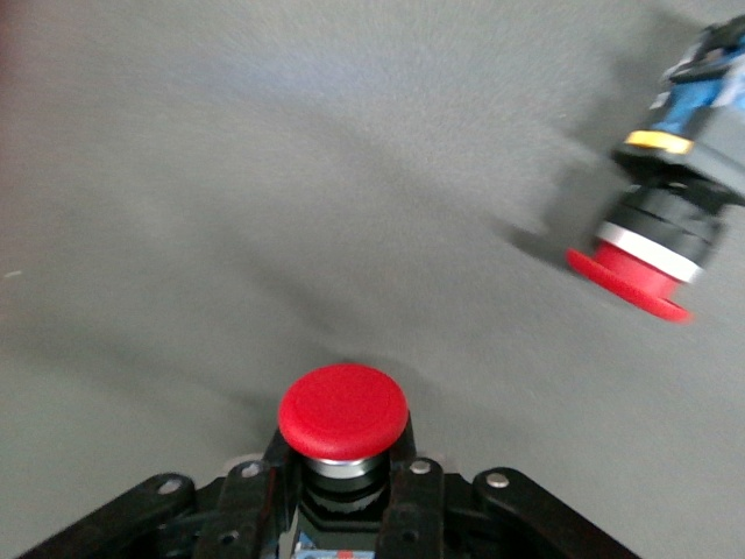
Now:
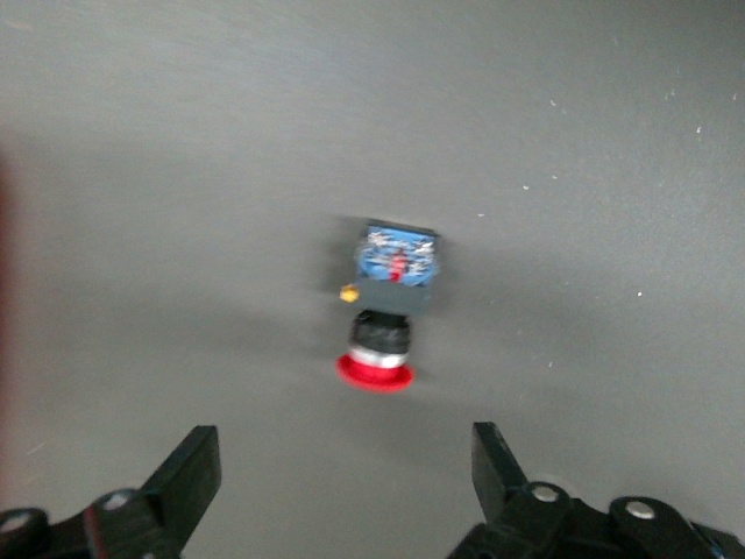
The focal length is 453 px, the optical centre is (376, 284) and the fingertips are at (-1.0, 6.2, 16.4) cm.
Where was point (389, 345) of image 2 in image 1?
[681, 242]
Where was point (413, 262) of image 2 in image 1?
out of view
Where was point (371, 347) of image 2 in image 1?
[652, 235]
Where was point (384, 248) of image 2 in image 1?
out of view
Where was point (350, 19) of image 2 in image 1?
out of view
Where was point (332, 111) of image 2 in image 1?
out of view
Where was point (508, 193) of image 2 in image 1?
out of view
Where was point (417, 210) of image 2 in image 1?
out of view
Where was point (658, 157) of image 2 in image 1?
out of view
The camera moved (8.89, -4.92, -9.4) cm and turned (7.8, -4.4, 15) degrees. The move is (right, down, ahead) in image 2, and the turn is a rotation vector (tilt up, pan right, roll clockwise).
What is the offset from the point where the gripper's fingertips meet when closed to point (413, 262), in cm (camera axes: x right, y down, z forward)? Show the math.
In image 1: out of view, so can't triangulate
Depth by eye ≈ 20.4 cm
Right of the camera = (x - centre x) * depth / focal length = (413 - 376) * 20.4 / 453 = 1.7 cm
Down from the camera = (y - centre y) * depth / focal length = (262 - 284) * 20.4 / 453 = -1.0 cm
Offset = (right, down, depth) - fingertips = (1.7, -1.0, 20.4) - (-1.0, 6.2, 16.4) = (2.7, -7.2, 4.0) cm
Between the fingers? no
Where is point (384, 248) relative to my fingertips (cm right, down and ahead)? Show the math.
In image 1: out of view, so can't triangulate
Depth by eye ≈ 20.5 cm
Right of the camera = (x - centre x) * depth / focal length = (384 - 376) * 20.5 / 453 = 0.4 cm
Down from the camera = (y - centre y) * depth / focal length = (248 - 284) * 20.5 / 453 = -1.6 cm
Offset = (right, down, depth) - fingertips = (0.4, -1.6, 20.5) - (-1.0, 6.2, 16.4) = (1.4, -7.8, 4.1) cm
Between the fingers? no
